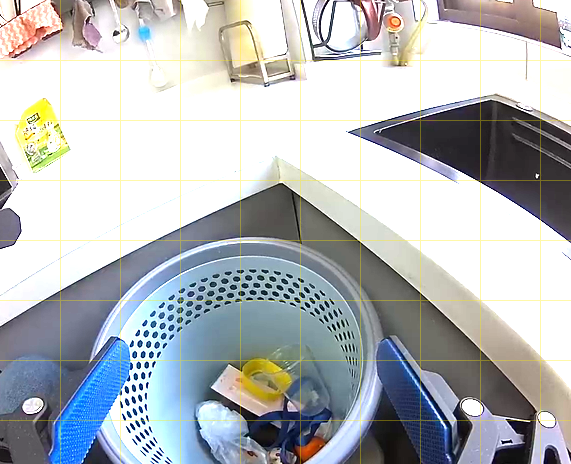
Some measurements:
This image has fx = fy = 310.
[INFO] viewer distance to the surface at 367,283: 29.9 centimeters
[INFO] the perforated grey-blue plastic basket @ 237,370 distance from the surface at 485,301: 37.1 centimeters
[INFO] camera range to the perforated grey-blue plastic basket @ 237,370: 42.0 centimeters
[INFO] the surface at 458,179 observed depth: 24.9 centimeters
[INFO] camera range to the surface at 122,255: 29.3 centimeters
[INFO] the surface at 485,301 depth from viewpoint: 14.9 centimeters
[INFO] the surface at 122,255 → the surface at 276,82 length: 55.1 centimeters
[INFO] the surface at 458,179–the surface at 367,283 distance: 13.8 centimeters
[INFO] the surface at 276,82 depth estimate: 66.3 centimeters
